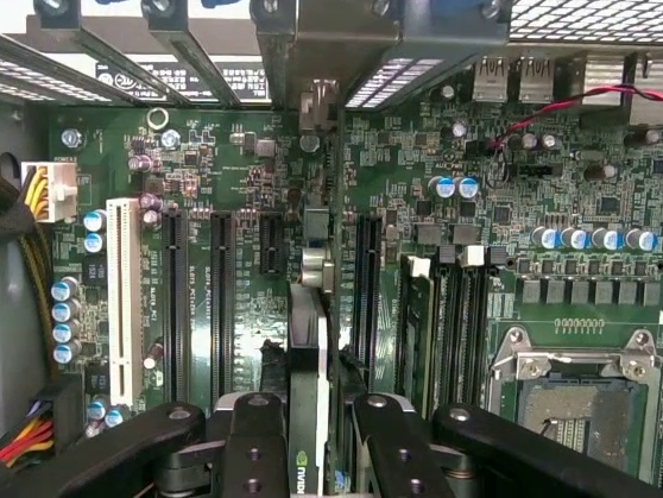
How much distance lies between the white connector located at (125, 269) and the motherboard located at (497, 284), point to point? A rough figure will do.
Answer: 158 millimetres
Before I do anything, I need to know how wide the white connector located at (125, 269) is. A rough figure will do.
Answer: 13 millimetres
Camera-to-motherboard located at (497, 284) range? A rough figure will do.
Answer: 202 millimetres
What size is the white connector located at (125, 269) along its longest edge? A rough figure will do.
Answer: 85 millimetres
